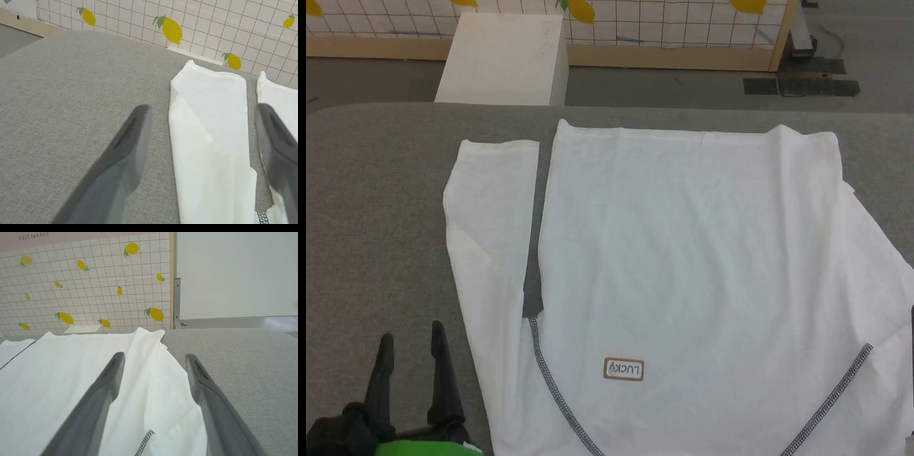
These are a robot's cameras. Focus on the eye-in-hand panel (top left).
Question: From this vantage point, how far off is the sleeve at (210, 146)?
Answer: I'd estimate 28.7 cm.

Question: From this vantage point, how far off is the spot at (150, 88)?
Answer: I'd estimate 36.8 cm.

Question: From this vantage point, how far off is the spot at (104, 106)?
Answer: I'd estimate 32.9 cm.

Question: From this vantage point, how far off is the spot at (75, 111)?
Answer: I'd estimate 31.8 cm.

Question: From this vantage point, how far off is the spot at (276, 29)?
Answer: I'd estimate 82.6 cm.

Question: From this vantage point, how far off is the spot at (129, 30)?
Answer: I'd estimate 103.2 cm.

